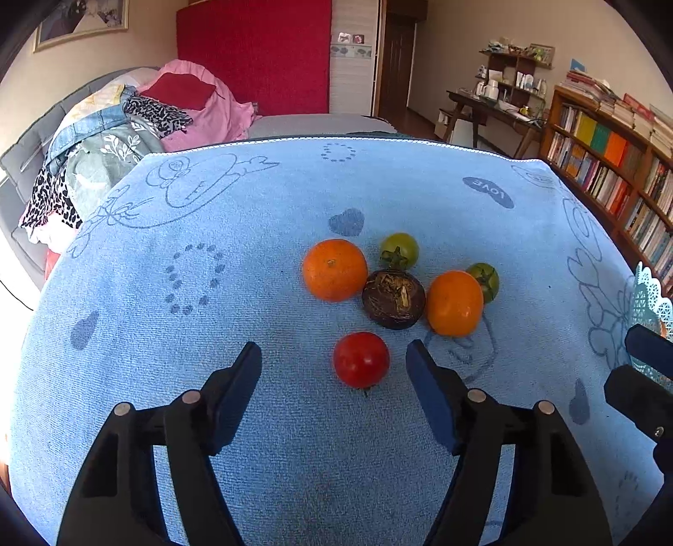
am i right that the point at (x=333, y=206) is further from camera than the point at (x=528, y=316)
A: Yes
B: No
A: Yes
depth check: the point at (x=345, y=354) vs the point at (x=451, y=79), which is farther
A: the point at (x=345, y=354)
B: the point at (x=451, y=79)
B: the point at (x=451, y=79)
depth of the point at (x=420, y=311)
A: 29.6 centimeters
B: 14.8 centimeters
B: 14.8 centimeters
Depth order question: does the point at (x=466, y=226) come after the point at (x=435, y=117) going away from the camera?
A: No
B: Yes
A: No
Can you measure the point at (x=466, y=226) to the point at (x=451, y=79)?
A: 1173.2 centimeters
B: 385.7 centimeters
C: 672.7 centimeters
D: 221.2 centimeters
B: 385.7 centimeters
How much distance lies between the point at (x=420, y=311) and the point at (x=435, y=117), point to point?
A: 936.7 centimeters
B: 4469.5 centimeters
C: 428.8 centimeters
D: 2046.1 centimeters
C: 428.8 centimeters
